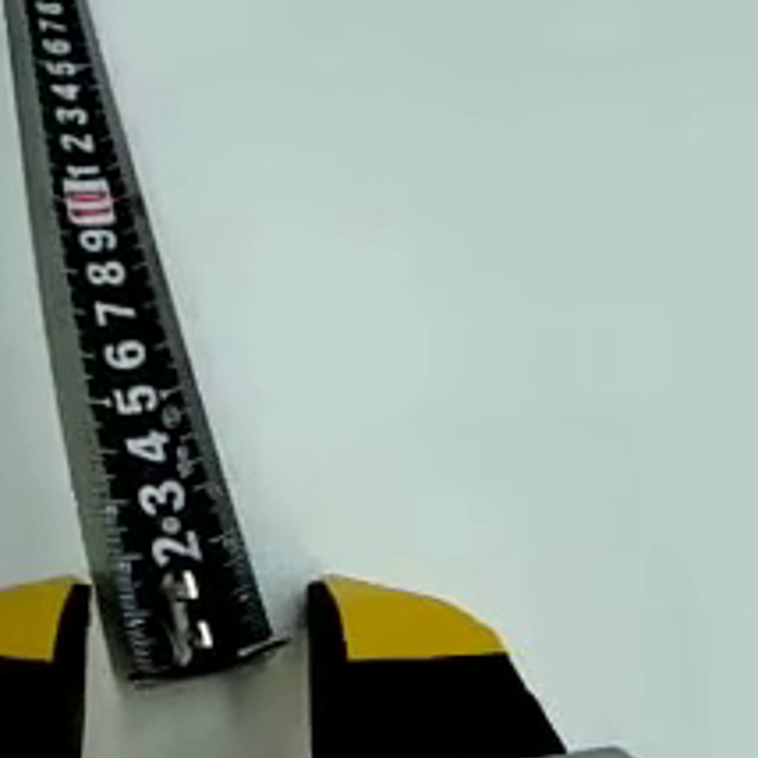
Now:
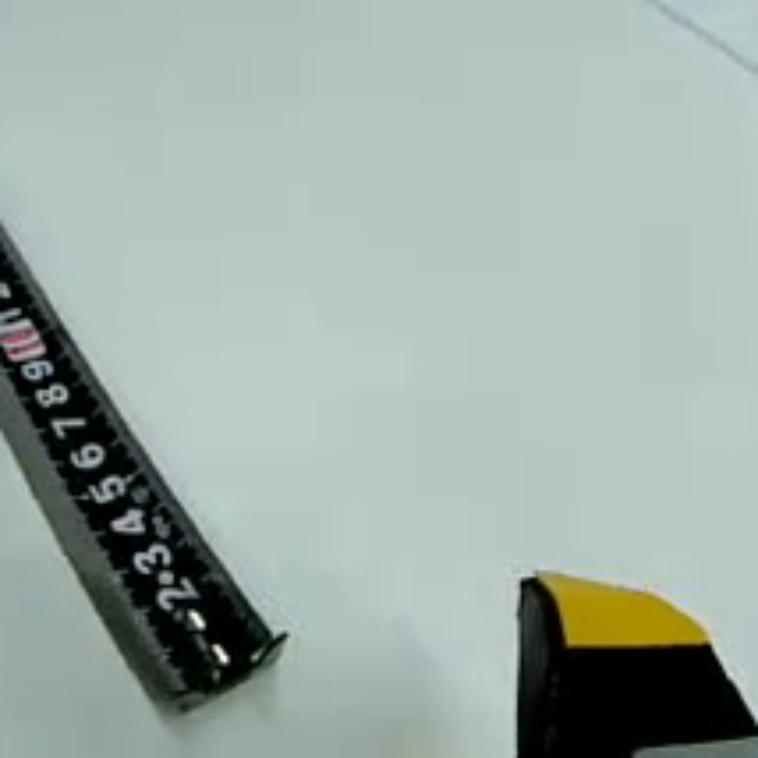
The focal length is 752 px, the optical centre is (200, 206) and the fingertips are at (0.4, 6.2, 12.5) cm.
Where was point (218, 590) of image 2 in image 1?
[226, 558]
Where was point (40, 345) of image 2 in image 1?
[110, 212]
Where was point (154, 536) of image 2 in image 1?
[172, 471]
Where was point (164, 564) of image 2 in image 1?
[173, 508]
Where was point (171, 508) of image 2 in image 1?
[202, 442]
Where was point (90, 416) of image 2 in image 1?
[141, 308]
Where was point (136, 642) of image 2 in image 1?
[111, 594]
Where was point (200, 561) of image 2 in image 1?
[214, 516]
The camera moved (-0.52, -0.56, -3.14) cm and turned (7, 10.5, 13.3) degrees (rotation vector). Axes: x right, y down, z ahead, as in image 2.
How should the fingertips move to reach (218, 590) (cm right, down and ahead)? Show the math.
Match in image 1: (226, 558)
Lens distortion: too large to triangulate
Estimated depth ≈ 14.3 cm
Right of the camera ≈ 0.4 cm
Down from the camera ≈ 8.0 cm
Offset = (right, down, depth) − fingertips = (0.4, 8.0, 14.3) − (0.4, 6.2, 12.5) = (0.0, 1.8, 1.8) cm
Between the fingers? no
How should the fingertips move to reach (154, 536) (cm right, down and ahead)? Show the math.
Match in image 1: (172, 471)
Lens distortion: too large to triangulate
Estimated depth ≈ 15.4 cm
Right of the camera ≈ -1.0 cm
Down from the camera ≈ 7.3 cm
Offset = (right, down, depth) − fingertips = (-1.0, 7.3, 15.4) − (0.4, 6.2, 12.5) = (-1.4, 1.1, 2.9) cm
Between the fingers? no
